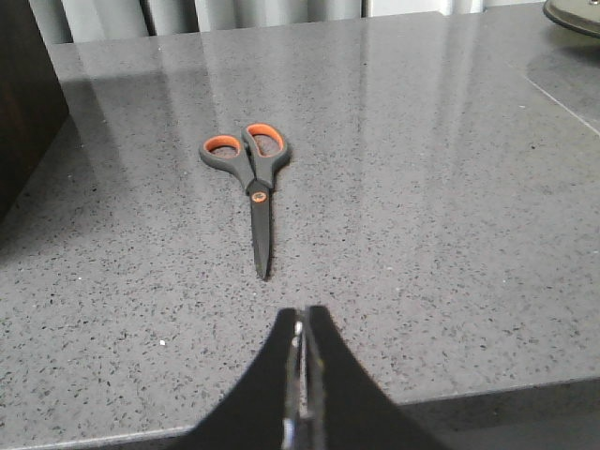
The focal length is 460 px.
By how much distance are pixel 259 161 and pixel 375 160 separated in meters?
0.102

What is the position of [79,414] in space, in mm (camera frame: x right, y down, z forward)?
(-111, 99, 229)

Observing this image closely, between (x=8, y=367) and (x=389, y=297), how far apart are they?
21.7 cm

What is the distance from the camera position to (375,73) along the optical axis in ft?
1.831

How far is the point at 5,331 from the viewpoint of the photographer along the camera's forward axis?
27.2 centimetres

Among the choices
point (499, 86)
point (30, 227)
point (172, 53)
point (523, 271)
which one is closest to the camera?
point (523, 271)

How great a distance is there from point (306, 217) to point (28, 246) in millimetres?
200

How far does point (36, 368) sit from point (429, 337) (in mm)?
216

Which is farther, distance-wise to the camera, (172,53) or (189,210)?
(172,53)

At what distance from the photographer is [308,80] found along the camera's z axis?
0.552 metres

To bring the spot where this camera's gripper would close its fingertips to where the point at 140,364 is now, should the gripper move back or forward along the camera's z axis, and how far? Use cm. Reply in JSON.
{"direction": "forward", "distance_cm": 13.3}

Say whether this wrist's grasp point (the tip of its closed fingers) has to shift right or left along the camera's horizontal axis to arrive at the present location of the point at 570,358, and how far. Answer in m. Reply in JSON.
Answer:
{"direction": "right", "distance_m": 0.138}

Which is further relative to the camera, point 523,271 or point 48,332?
point 523,271

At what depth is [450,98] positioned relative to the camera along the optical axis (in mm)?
492

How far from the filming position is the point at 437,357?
0.806ft

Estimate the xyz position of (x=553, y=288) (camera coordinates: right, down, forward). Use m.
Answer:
(0.151, 0.044, 0.279)

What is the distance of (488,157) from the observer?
1.302 feet

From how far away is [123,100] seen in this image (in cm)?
52.5

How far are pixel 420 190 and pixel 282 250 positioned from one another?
4.92 inches

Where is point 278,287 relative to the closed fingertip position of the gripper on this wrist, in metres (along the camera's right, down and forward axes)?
(-0.016, 0.014, 0.172)

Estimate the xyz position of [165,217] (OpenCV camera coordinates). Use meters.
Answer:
(-0.106, 0.002, 0.351)

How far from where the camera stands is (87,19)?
68.3 centimetres

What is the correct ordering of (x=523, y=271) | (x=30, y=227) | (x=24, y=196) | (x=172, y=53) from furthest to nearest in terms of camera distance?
(x=172, y=53) > (x=24, y=196) > (x=30, y=227) > (x=523, y=271)

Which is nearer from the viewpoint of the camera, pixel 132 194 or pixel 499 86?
pixel 132 194

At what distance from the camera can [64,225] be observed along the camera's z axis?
0.349m

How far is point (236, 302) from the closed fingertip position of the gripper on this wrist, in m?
0.171

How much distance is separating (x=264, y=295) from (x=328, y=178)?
136 millimetres
